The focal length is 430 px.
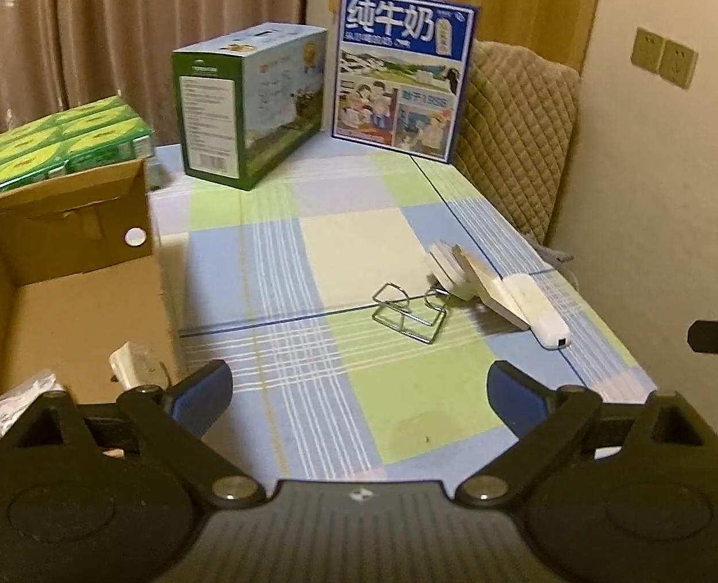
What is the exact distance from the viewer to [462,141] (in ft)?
2.659

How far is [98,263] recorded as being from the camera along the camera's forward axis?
1.451 feet

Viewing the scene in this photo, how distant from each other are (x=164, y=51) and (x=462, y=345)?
1425 millimetres

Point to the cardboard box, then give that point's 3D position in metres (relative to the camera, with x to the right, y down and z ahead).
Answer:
(50, 264), at (-0.366, -0.025, 0.411)

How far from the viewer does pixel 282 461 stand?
0.317 meters

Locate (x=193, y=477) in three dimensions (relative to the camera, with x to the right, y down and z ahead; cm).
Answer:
(-2.8, 3.2, 6.4)

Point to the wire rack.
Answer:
(410,311)

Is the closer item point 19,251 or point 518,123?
point 19,251

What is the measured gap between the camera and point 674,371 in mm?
782

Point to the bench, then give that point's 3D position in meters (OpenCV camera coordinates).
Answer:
[418, 413], at (0.051, 0.107, 0.362)

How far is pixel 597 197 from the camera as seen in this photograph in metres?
0.937

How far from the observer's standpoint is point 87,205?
39.1cm

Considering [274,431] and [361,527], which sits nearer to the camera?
[361,527]

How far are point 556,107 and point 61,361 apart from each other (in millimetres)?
1013

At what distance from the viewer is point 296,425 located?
0.344 m

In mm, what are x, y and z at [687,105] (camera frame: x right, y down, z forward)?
(680, -367, 622)

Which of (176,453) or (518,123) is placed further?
(518,123)

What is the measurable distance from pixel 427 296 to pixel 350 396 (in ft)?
0.518

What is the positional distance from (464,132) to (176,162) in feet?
1.812

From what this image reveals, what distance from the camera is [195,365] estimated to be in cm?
37.6
